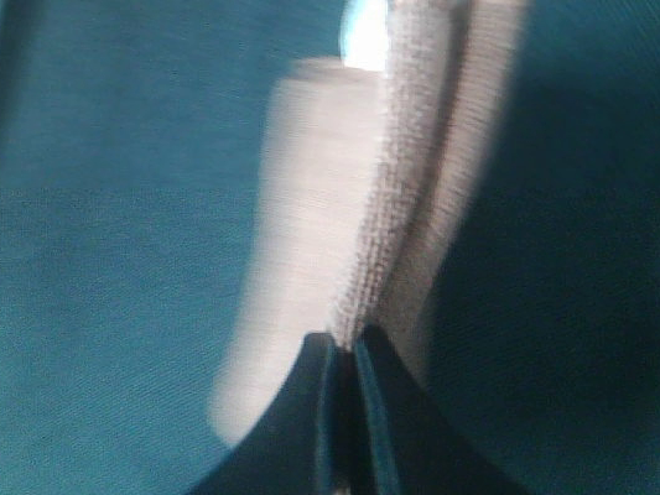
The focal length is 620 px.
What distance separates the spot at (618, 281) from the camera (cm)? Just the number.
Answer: 22.1
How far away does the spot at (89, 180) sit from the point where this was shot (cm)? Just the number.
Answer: 36.0
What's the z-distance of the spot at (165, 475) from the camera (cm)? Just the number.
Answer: 32.4
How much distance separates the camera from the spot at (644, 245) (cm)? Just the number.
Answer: 21.7
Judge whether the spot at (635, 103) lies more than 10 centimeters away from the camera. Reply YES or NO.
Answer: YES
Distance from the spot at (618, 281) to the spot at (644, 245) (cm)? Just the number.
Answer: 1.5
